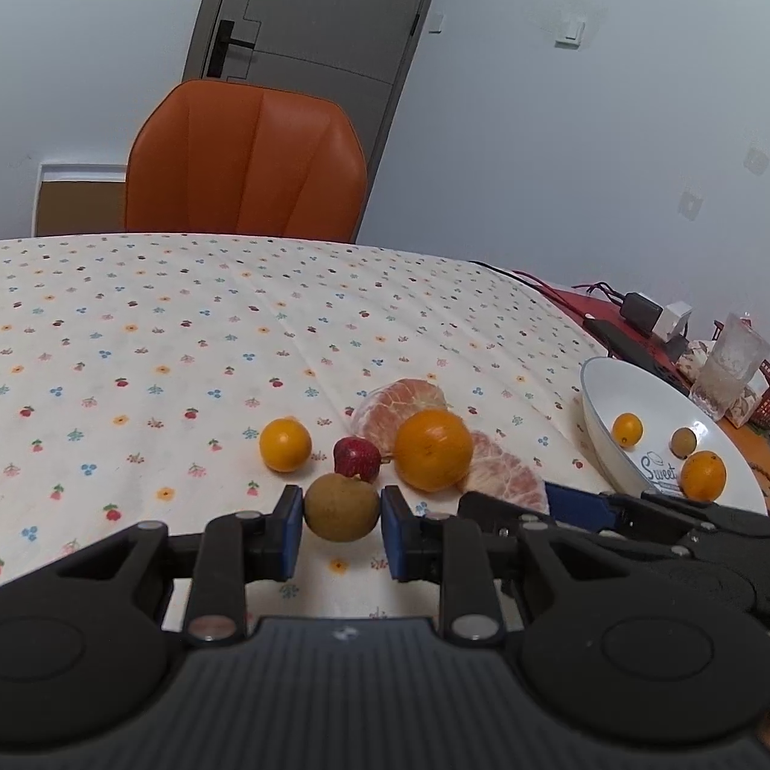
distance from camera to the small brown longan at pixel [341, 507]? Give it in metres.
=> 0.146 m.
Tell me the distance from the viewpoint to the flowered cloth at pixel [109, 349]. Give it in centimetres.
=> 23.8 cm.
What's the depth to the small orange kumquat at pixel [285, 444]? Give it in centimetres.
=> 19.6 cm.
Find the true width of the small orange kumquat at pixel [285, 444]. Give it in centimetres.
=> 2.4 cm.
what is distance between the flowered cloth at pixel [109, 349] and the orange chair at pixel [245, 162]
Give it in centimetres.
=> 73.1 cm.
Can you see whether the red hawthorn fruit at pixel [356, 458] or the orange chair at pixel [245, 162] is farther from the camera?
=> The orange chair.
